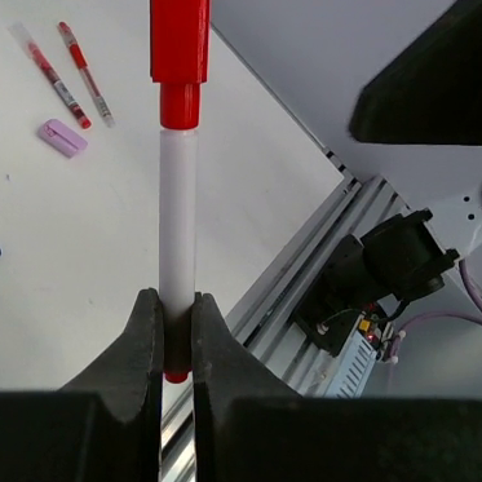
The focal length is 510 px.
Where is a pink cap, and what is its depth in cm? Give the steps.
Pixel: (54, 131)
Edges: (44, 125), (80, 150)
Size in pixels = sqrt((80 - 44)^2 + (150 - 125)^2) = 44 px
Physical size: about 4.1 cm
Depth = focal length * physical size / size in pixels = 510 * 4.1 / 44 = 47.5 cm
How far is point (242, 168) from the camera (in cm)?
64.8
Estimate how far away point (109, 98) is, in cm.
57.2
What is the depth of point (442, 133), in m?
0.146
